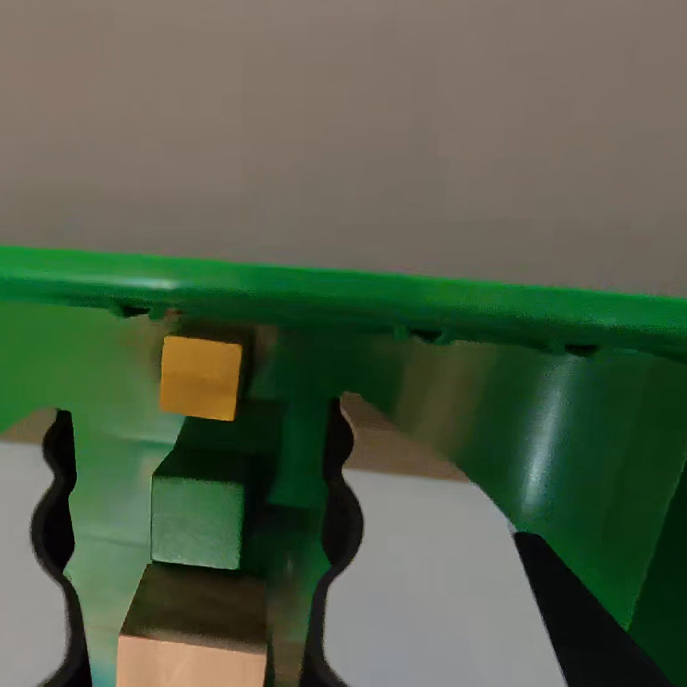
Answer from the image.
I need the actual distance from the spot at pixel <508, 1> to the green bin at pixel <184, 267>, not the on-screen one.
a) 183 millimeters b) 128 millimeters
b)

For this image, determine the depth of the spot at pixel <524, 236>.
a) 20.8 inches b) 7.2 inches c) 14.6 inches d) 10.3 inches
b)

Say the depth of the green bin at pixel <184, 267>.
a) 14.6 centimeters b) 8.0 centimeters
b)

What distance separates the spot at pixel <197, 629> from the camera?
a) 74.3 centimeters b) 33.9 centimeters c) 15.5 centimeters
c)

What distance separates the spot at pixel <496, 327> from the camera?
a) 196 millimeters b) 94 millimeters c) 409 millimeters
b)

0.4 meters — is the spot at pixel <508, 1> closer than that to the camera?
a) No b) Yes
b)

